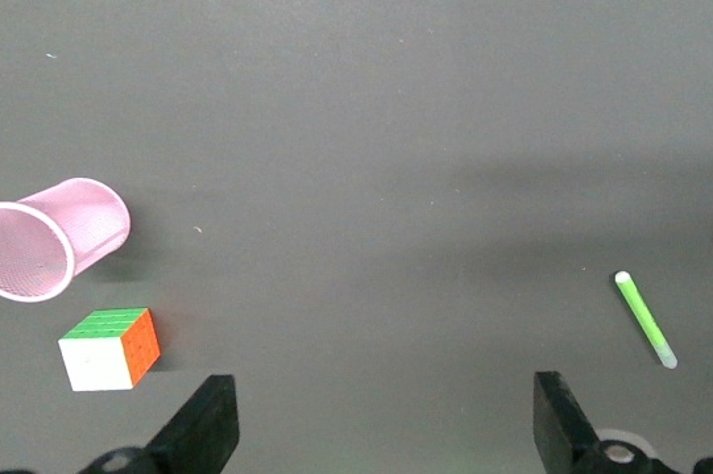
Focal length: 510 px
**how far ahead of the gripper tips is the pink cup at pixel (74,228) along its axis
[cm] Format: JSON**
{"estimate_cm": 27.5}

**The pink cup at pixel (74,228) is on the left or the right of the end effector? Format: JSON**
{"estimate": "left"}

